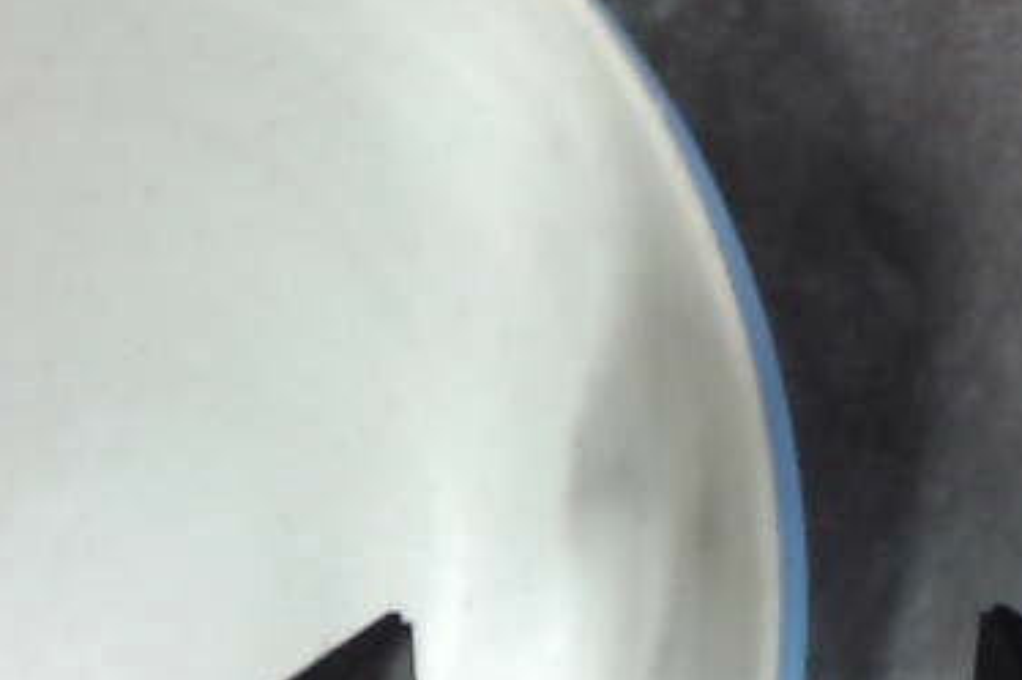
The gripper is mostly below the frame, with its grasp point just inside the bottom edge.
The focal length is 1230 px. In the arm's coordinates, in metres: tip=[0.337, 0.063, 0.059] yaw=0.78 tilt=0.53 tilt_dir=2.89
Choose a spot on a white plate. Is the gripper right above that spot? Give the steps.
White plate: pixel (277, 290)
Where the gripper would land: (726, 638)
Gap right in the picture ≈ -0.065 m
Gap up in the picture ≈ 0.041 m
Picture right, in the arm's axes = (cos(yaw), sin(yaw)) = (cos(0.78), sin(0.78)) = (0.711, 0.703)
Picture up, in the arm's axes = (-sin(yaw), cos(yaw)) = (-0.703, 0.711)
Move = gap right × picture right + gap up × picture up = -0.065 × (0.711, 0.703) + 0.041 × (-0.703, 0.711) = (-0.075, -0.017) m
New position = tip + move = (0.337, 0.063) + (-0.075, -0.017) = (0.262, 0.046) m
Distance to move = √((-0.075)² + (-0.017)²) = 0.077 m
Lined up (within 0.02 m)? 0.077 ≥ 0.02, so no
